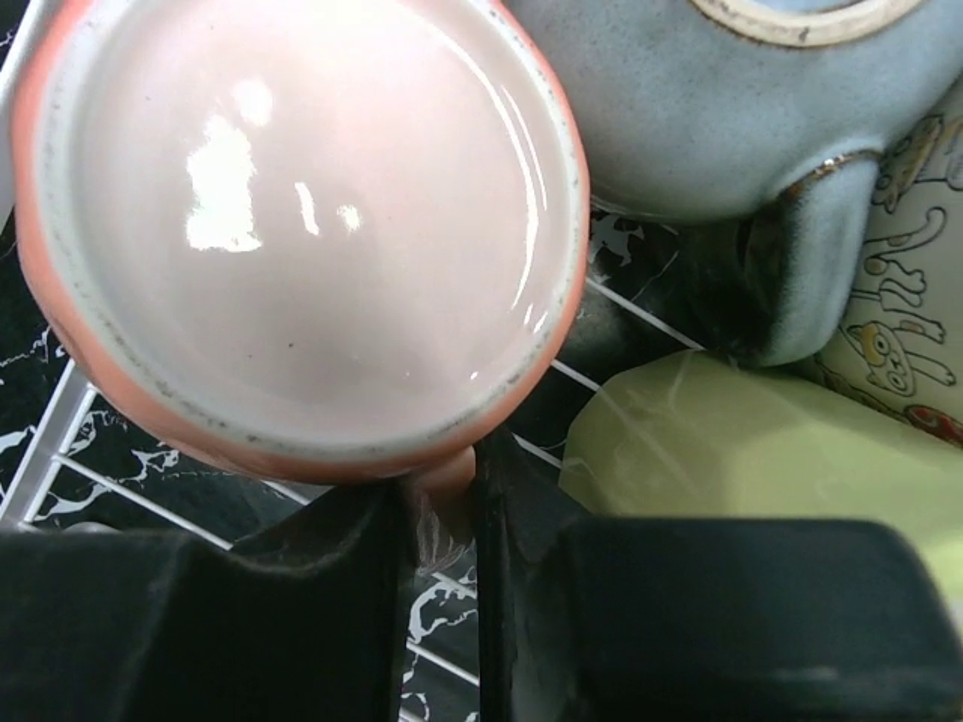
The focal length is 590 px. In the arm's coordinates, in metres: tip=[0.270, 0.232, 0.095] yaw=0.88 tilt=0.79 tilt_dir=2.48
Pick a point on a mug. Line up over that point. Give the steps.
Mug: at (303, 214)
Spot straight below the gripper: (450, 433)
Gap right in the picture: about -0.014 m
Gap up in the picture: about 0.042 m
Picture right, in the arm's axes = (cos(yaw), sin(yaw)) = (cos(0.88), sin(0.88)) = (0.637, 0.771)
Picture up, in the arm's axes = (-sin(yaw), cos(yaw)) = (-0.771, 0.637)
Move = gap right * picture right + gap up * picture up = -0.014 * (0.637, 0.771) + 0.042 * (-0.771, 0.637) = (-0.041, 0.016) m
Target = tip + move = (0.270, 0.232) + (-0.041, 0.016) = (0.229, 0.248) m
Length of the move = sqrt((-0.041)^2 + 0.016^2) = 0.044 m
Lined up already (within 0.02 m)? 0.044 >= 0.02, so no
